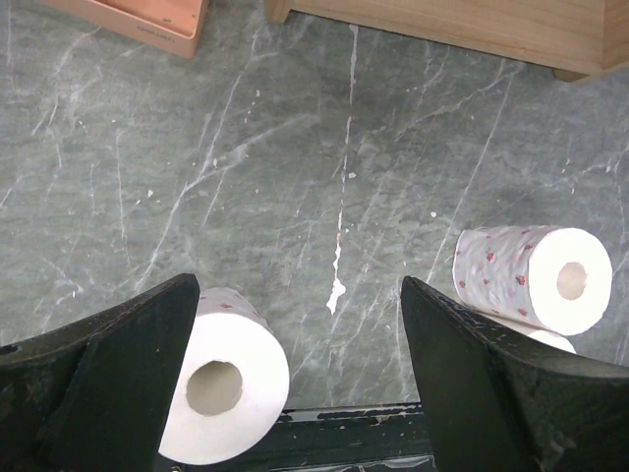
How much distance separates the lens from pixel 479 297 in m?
0.429

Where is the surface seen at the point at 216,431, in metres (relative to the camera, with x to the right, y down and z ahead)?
(-0.068, 0.136, 0.269)

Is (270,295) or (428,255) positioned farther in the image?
(428,255)

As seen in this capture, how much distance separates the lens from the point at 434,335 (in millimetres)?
108

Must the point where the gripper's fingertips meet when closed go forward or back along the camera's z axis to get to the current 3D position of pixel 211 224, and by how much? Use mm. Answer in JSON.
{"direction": "forward", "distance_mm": 226}

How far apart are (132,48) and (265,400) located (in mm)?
328

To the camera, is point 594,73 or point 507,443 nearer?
point 507,443

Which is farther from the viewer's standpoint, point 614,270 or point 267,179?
point 614,270

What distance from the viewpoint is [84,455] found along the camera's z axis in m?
0.081

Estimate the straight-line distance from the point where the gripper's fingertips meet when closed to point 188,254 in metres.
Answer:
0.252

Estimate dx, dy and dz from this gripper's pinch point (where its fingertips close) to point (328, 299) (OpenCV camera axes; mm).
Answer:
(15, 47, 266)

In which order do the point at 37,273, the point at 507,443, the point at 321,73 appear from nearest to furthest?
the point at 507,443 < the point at 37,273 < the point at 321,73

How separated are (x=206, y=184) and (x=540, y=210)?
1.387ft

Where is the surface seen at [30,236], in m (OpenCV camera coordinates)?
(-0.245, -0.002, 0.329)

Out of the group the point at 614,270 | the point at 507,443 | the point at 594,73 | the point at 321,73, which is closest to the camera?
the point at 507,443

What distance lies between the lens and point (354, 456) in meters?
0.428

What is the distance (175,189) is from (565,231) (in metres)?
0.374

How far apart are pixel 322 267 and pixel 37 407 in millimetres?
350

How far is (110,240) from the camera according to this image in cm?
34.8

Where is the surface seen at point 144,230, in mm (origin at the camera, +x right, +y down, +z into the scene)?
(-157, -7, 357)

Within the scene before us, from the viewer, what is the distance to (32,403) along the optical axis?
66 mm

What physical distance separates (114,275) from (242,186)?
14.5 cm

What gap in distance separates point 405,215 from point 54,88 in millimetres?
364

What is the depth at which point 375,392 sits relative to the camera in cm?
43.6

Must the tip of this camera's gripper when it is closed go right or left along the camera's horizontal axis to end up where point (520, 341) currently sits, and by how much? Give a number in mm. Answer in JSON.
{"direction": "right", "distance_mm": 44}

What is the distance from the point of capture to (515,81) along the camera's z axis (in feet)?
1.593

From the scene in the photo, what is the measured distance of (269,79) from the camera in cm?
38.9
